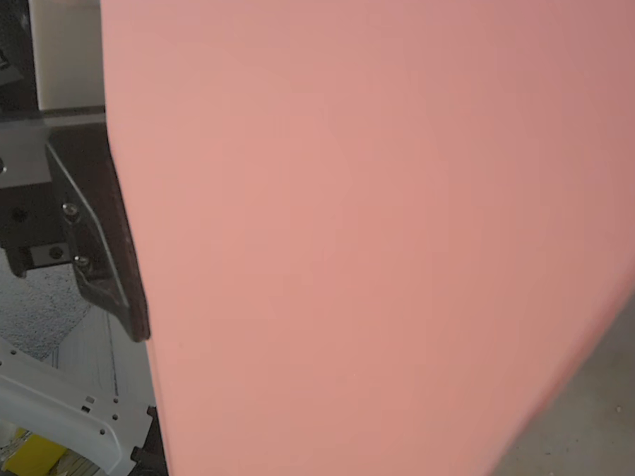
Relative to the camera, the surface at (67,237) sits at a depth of 16.7 centimeters.
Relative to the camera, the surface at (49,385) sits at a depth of 41.6 centimeters.
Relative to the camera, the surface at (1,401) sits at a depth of 39.3 centimeters.
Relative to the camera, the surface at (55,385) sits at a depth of 41.9 centimeters.
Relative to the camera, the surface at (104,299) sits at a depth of 15.1 centimeters.
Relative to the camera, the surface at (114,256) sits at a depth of 12.8 centimeters.
